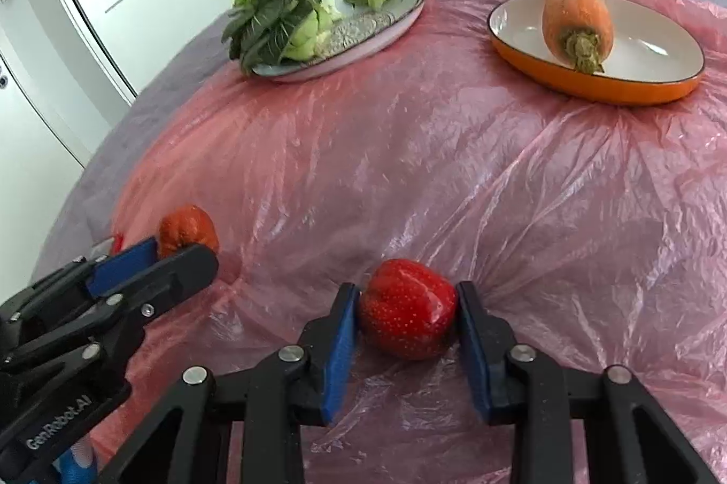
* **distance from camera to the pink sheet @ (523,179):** 136 millimeters
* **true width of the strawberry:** 32 millimeters
